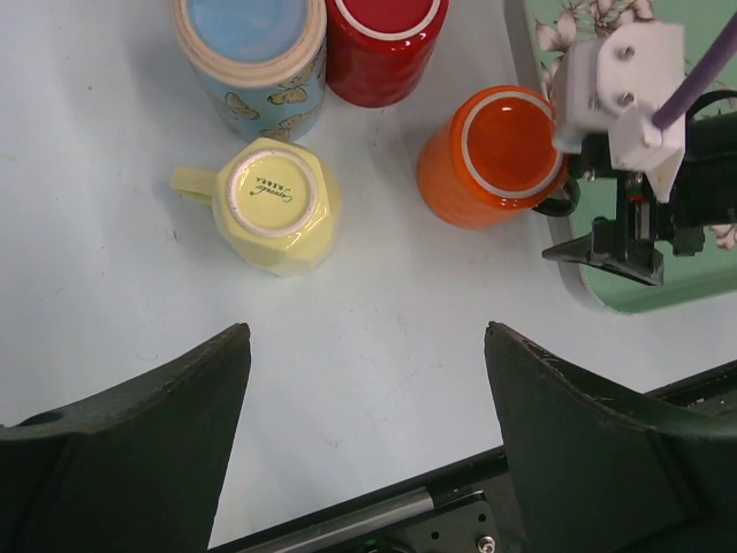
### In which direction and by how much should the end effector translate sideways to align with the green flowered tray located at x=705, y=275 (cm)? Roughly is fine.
right 30cm

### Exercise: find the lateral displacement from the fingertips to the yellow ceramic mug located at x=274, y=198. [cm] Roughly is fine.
left 5cm

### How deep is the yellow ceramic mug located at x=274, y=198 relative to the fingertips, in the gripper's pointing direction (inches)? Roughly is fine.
about 4in

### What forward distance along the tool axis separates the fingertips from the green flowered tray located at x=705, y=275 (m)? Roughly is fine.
about 0.17m

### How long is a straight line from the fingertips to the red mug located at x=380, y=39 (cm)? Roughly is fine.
about 21cm

